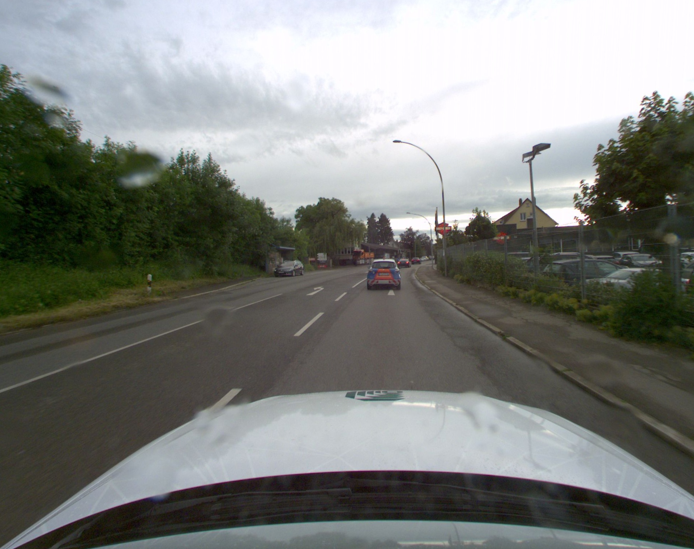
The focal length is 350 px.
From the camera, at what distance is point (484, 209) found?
1037 inches

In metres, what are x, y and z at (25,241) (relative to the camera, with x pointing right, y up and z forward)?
(-12.04, 1.26, 14.01)

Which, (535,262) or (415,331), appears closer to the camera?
(415,331)

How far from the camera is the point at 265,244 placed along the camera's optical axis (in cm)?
3565

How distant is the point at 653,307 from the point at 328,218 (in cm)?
7061

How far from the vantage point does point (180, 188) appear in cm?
2243

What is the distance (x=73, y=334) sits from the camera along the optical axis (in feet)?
26.6

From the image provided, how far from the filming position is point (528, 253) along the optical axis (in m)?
9.60

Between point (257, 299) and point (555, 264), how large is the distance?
1043 centimetres

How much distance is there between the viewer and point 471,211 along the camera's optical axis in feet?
87.0

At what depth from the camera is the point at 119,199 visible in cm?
1758

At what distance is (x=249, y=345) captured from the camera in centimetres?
651

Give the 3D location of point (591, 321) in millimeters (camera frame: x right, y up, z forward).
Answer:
(4972, -944, 6825)

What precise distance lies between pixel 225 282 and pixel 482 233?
19.1 metres

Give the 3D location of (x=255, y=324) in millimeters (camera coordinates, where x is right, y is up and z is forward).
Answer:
(-2117, -1136, 8514)

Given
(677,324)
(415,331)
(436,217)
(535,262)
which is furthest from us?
(436,217)

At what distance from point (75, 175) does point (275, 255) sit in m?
22.7

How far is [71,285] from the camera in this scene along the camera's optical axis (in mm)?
12379

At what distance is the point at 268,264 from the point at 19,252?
24229 mm

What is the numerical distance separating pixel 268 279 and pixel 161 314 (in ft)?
57.7

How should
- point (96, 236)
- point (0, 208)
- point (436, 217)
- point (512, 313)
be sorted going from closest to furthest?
point (512, 313)
point (0, 208)
point (96, 236)
point (436, 217)

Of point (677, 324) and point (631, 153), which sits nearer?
point (677, 324)

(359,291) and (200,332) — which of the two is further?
(359,291)
